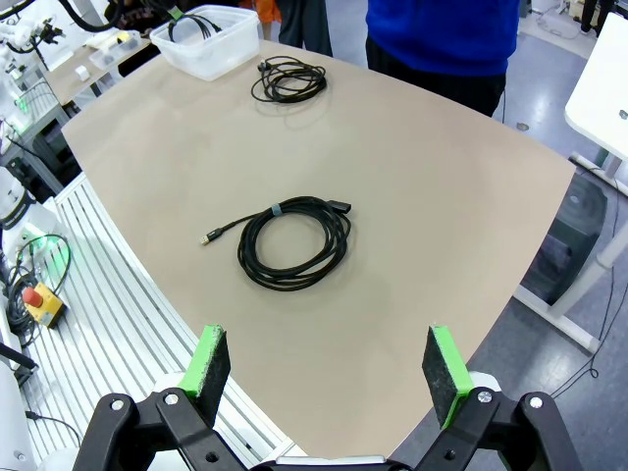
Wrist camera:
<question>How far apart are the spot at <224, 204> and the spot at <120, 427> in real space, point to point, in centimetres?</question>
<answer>49.0 centimetres</answer>
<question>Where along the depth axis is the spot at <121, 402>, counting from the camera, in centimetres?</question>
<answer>9.3 centimetres</answer>
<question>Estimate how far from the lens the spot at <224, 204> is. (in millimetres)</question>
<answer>552 millimetres</answer>
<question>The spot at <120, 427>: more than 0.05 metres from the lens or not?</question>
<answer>Yep</answer>
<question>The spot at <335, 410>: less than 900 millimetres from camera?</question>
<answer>Yep</answer>
